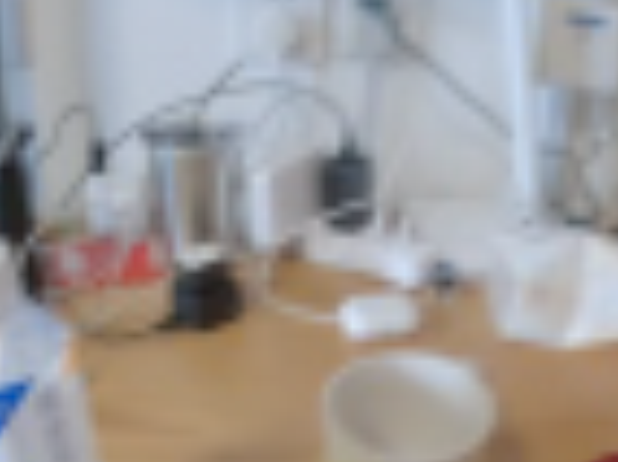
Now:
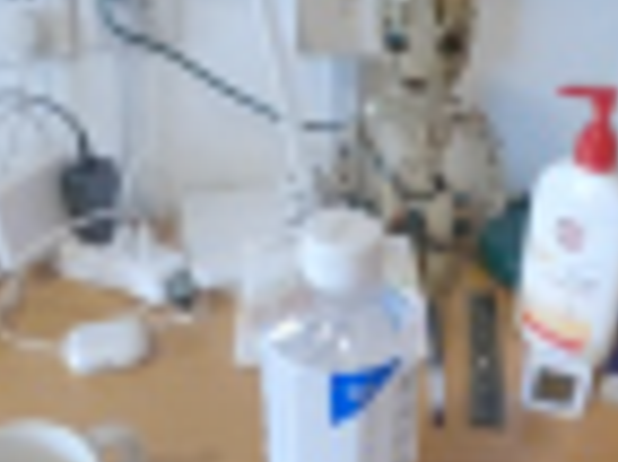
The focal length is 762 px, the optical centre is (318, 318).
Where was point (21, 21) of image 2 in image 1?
[281, 21]
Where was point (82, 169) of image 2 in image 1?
[342, 162]
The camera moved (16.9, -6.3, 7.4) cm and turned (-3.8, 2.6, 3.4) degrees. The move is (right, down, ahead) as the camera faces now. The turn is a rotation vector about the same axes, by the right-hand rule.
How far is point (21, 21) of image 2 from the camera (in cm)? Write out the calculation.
Match in image 1: (281, 21)
Lens distortion: too large to triangulate
Depth ≈ 57.5 cm
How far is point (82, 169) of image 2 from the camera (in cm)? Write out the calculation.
Match in image 1: (342, 162)
Lens distortion: too large to triangulate
Depth ≈ 56.6 cm
